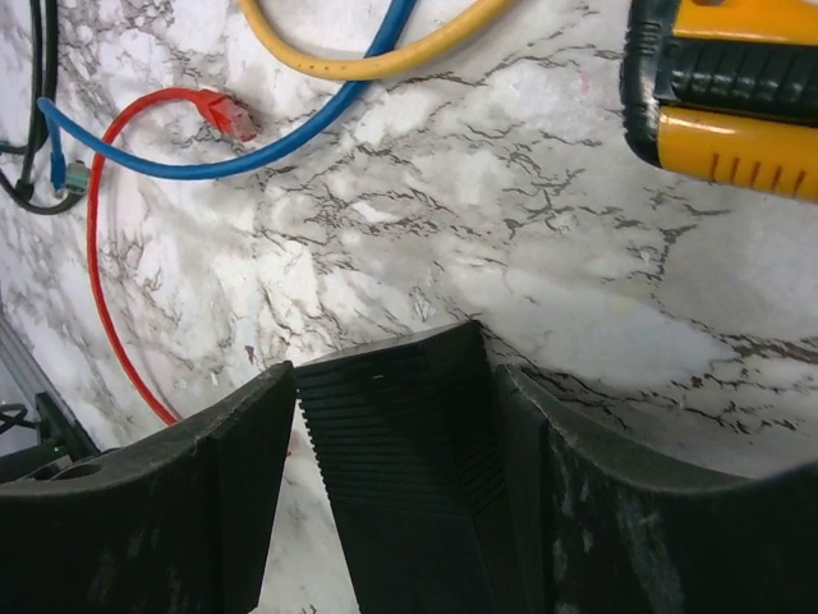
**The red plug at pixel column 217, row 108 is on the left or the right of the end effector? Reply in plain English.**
The red plug at pixel column 217, row 108 lies to the gripper's left.

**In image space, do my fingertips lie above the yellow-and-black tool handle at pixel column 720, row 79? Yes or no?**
No.

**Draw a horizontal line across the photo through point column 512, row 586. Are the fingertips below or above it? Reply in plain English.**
In the photo, the fingertips are above point column 512, row 586.

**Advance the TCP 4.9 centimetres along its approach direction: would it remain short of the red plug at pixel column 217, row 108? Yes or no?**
yes

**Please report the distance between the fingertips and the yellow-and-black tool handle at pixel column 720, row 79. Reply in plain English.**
The straight-line distance between the gripper tips and the yellow-and-black tool handle at pixel column 720, row 79 is 0.105 metres.

